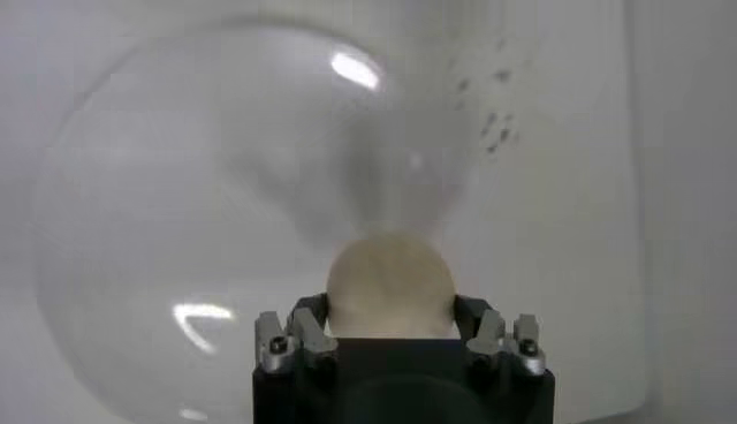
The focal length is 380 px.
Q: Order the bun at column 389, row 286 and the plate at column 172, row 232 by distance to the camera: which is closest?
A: The bun
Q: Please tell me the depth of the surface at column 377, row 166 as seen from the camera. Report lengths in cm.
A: ~32.2 cm
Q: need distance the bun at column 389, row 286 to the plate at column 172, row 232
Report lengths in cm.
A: ~17.9 cm
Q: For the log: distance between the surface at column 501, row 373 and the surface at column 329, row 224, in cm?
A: ~19.6 cm
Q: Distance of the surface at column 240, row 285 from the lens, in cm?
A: ~30.1 cm
